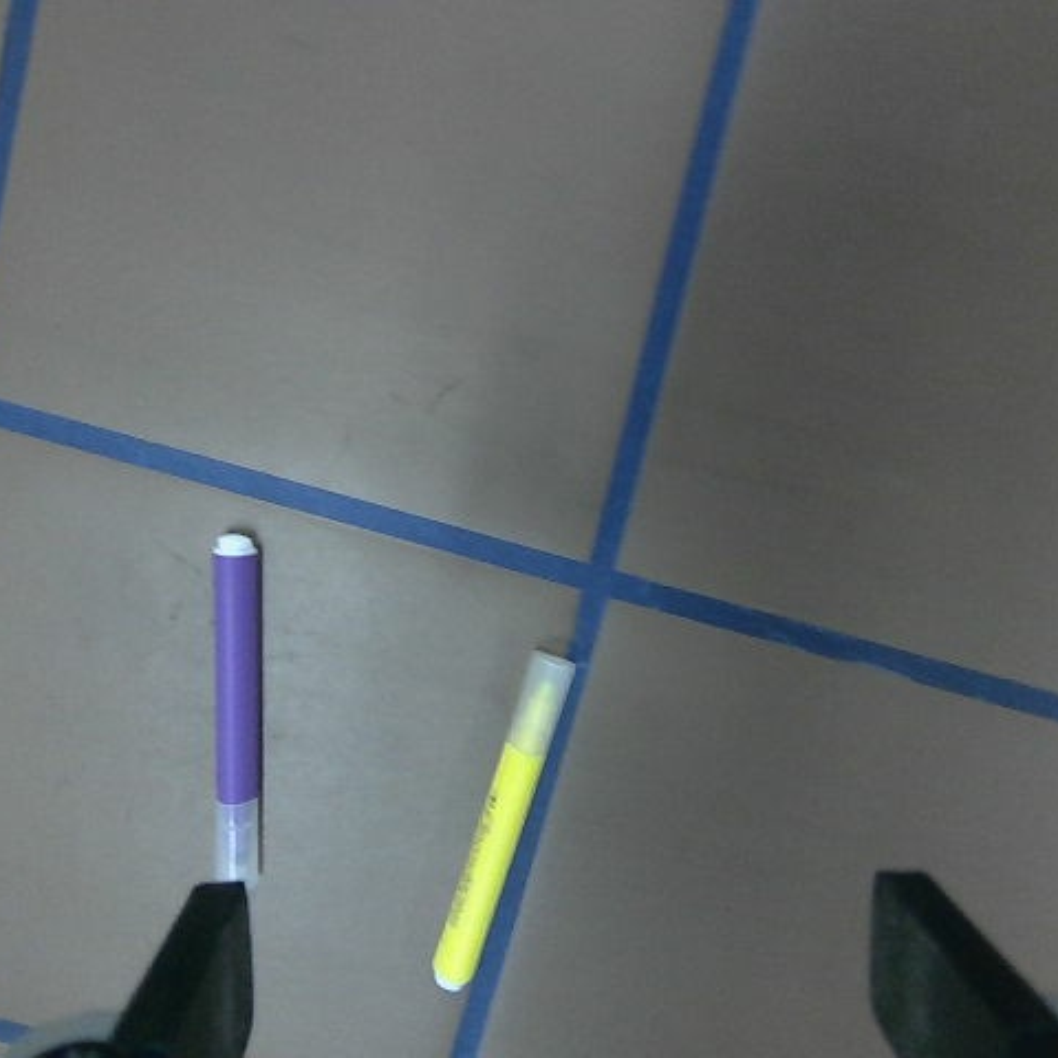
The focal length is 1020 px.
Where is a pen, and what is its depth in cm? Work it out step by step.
Pixel: (549, 673)
Opposite edges: (445, 989), (554, 658)
Size in pixels = sqrt((554 - 445)^2 + (989 - 658)^2) = 348 px
Actual size: about 13.3 cm
Distance = focal length * actual size / size in pixels = 1020 * 13.3 / 348 = 39.0 cm
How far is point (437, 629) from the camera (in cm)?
37.9
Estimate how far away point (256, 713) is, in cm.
38.0
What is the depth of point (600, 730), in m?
0.38
